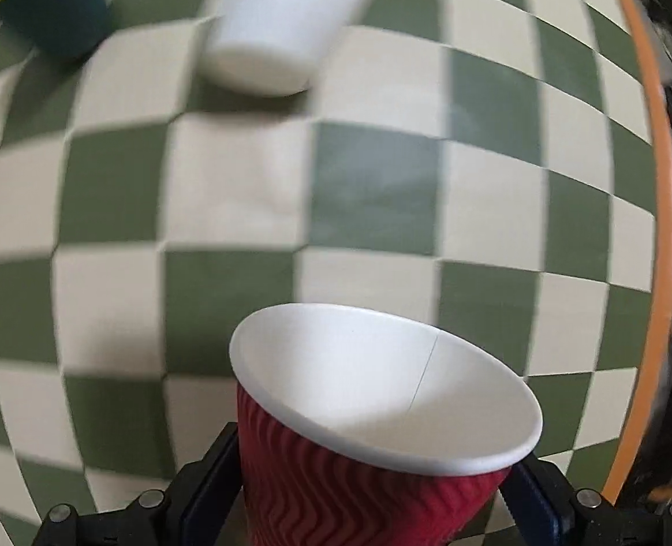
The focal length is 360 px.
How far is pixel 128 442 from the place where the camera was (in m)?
0.160

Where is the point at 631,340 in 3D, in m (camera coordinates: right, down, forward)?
(0.242, 0.045, 0.213)

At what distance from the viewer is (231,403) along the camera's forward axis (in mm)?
169

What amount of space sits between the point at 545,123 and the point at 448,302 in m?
0.141

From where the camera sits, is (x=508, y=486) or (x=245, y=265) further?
(x=245, y=265)

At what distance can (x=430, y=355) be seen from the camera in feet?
0.431

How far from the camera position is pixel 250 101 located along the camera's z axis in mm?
164

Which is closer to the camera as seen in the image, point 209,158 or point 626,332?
point 209,158

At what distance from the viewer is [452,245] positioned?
183 mm

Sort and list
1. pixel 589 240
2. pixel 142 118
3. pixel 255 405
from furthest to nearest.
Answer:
1. pixel 589 240
2. pixel 142 118
3. pixel 255 405

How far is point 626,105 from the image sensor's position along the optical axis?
204 mm

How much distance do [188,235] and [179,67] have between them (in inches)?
3.79

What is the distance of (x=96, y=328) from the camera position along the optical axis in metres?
0.156

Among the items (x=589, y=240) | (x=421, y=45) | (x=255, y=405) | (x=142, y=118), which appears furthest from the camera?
(x=589, y=240)

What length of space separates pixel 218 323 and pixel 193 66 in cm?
13.9

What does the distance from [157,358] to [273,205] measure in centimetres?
9.7

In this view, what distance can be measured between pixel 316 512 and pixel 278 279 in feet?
0.393

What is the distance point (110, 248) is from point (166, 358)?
6.4 cm

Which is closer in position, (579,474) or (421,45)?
(421,45)

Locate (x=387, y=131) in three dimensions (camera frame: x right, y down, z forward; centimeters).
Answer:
(2.5, -7.5, 17.5)

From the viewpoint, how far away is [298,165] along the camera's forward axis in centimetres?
16.9

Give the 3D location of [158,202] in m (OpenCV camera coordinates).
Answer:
(-0.088, -0.038, 0.159)

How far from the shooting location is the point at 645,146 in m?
0.208
